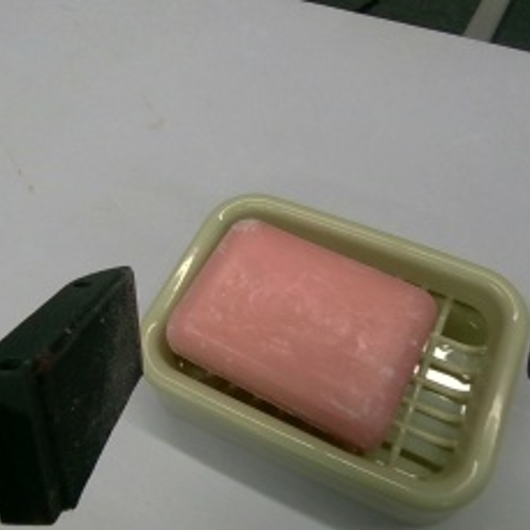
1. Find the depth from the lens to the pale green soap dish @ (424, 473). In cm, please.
15.9 centimetres.
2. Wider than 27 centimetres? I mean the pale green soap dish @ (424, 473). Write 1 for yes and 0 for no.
0
